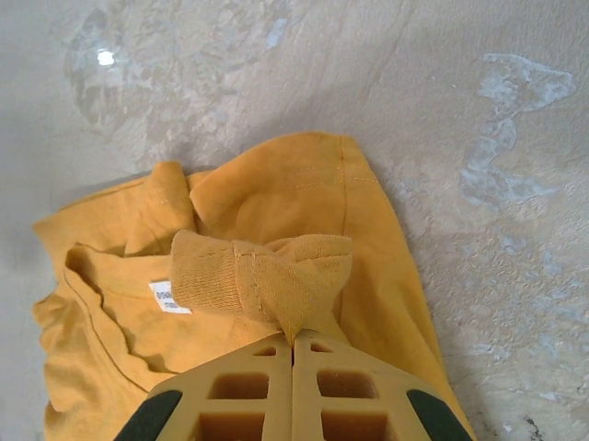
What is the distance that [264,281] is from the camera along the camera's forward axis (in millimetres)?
91

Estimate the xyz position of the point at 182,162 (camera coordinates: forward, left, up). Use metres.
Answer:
(0.215, 0.065, 0.033)

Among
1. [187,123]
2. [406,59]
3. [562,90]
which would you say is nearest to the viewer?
[562,90]

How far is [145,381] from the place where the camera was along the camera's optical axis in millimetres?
208

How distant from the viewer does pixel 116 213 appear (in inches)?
9.17

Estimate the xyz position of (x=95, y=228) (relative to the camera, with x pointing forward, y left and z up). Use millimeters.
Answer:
(242, 132, -7)

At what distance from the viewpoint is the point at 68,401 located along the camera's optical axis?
0.779 feet

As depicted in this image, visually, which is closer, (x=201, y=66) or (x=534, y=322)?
(x=534, y=322)

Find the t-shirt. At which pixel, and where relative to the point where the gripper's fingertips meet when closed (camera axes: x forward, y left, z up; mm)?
[303,184], offset (65, -4, 49)

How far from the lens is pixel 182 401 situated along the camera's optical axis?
0.061 meters

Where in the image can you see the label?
[169,296]

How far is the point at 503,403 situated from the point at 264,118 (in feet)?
0.545

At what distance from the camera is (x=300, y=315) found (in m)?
0.090

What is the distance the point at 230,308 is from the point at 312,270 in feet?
0.079

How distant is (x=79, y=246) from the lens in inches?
9.68

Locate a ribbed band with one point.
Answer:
(267,271)

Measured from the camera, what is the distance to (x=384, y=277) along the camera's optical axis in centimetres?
14.0

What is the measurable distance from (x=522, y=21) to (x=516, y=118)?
3.5 centimetres

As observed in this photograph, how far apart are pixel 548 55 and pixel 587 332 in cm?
10.1

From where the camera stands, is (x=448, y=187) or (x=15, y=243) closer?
(x=448, y=187)
